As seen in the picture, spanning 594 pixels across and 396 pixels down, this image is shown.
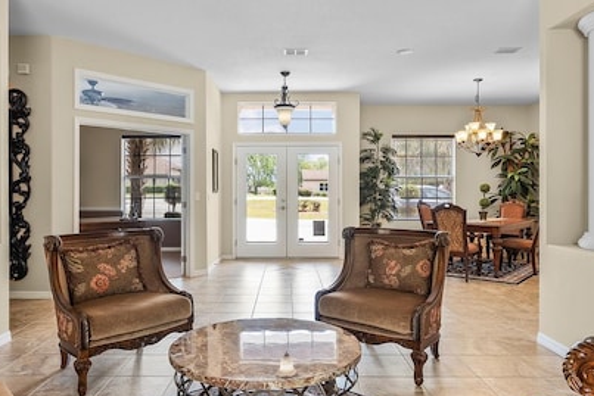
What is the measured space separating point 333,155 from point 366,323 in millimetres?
5185

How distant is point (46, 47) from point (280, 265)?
4350 mm

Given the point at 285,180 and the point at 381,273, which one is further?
the point at 285,180

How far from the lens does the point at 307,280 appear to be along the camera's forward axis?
5.90 m

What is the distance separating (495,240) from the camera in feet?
20.2

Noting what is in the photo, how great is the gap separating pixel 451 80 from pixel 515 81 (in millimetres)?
1014

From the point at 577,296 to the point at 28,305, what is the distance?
16.5 ft

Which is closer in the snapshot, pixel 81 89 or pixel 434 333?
pixel 434 333

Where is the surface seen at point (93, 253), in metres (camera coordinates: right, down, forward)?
(-1.42, 0.39, 3.01)

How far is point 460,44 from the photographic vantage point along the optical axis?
5.27 m

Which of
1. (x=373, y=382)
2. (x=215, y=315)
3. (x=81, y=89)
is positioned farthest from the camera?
(x=81, y=89)

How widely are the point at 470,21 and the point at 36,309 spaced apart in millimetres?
5305

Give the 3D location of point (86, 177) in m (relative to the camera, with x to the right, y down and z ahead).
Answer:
(-4.26, -0.41, 8.73)

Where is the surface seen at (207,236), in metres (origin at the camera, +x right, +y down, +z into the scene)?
(-1.31, 0.56, 6.31)

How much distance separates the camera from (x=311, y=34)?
4885 millimetres

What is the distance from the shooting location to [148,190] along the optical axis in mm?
9020

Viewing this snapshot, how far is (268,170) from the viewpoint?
7.79 m

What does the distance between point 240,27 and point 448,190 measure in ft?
18.4

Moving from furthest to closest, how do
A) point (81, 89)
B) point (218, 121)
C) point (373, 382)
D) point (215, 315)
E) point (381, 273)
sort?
point (218, 121), point (81, 89), point (215, 315), point (381, 273), point (373, 382)

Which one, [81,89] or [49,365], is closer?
[49,365]

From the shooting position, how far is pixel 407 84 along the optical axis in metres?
7.05

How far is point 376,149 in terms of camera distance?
8375 mm

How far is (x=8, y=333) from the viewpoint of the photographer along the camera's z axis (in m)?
3.45
